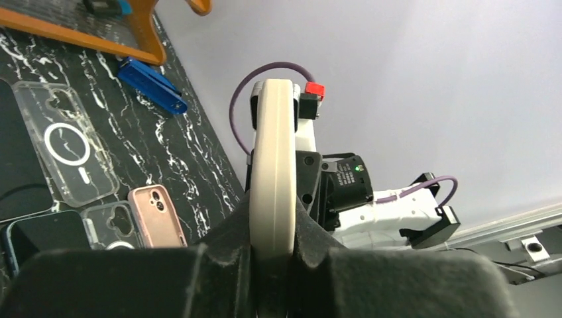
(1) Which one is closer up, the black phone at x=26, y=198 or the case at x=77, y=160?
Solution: black phone
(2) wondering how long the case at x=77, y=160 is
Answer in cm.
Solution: 15.1
